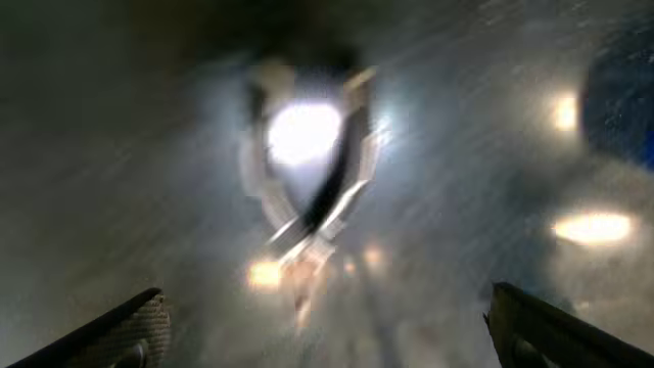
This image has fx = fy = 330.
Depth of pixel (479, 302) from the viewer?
That's 24.5 centimeters.

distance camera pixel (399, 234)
About 19.7 centimeters.

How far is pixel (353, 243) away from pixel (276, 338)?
About 9.5 centimeters.

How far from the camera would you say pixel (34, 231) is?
Pixel (34, 231) sits about 16.0 centimeters away.

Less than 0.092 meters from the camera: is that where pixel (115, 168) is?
no

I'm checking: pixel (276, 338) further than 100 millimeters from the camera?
yes

